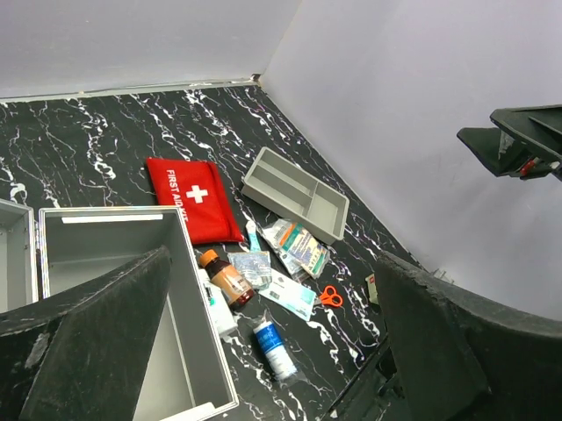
1. Turn the image upside down: which of the red fabric first-aid pouch or the orange-capped brown bottle seen at (x=225, y=276) would now appear lower?
the red fabric first-aid pouch
2. Would a line sliding down from the top of the photo reach the red fabric first-aid pouch before the orange-capped brown bottle seen at (x=225, y=276)?
yes
